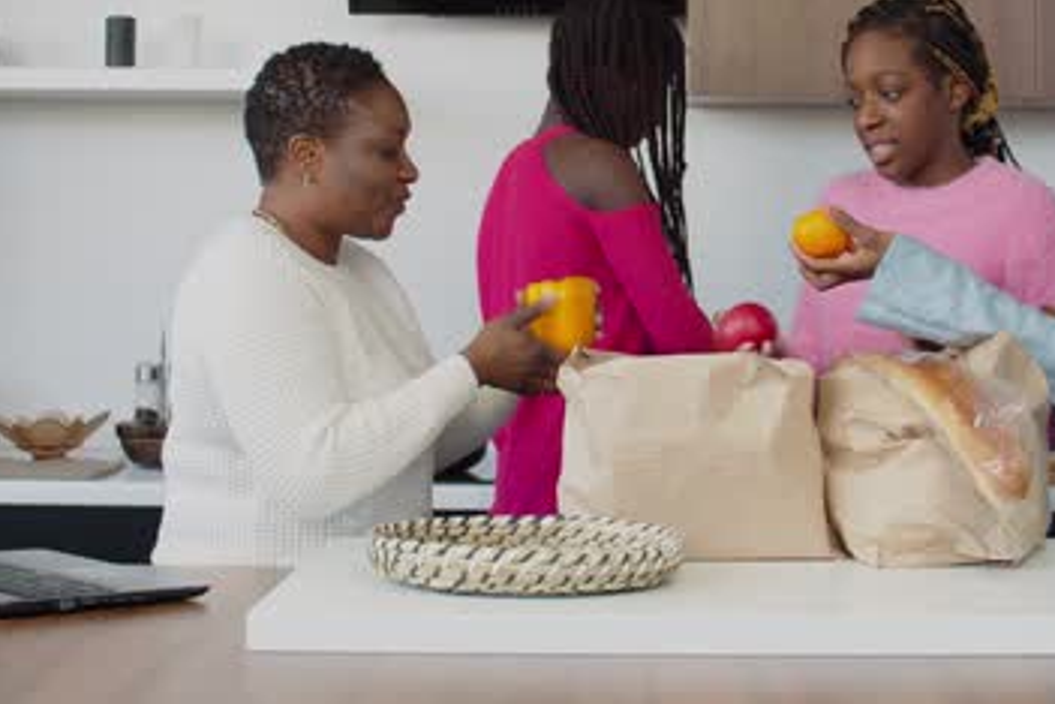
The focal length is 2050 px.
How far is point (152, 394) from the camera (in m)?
3.588
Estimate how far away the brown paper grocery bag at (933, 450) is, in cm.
174.2
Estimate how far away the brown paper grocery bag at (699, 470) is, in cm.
175.5
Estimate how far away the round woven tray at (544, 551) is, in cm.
158.2
